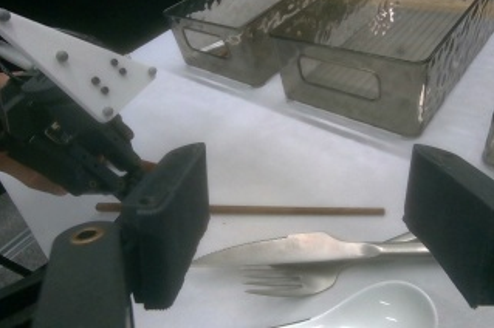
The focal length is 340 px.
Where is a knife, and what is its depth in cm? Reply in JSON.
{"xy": [307, 246], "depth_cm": 22.1}
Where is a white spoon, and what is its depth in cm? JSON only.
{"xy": [392, 304], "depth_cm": 18.6}
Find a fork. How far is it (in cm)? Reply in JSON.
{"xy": [295, 279], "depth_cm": 21.9}
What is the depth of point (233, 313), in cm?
21.5
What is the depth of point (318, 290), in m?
0.212
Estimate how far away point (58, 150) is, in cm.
21.7
